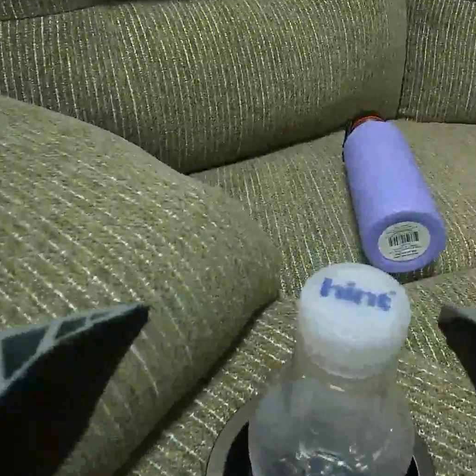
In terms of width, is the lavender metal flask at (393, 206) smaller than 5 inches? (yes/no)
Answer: yes
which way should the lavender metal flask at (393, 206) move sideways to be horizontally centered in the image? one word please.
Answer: left
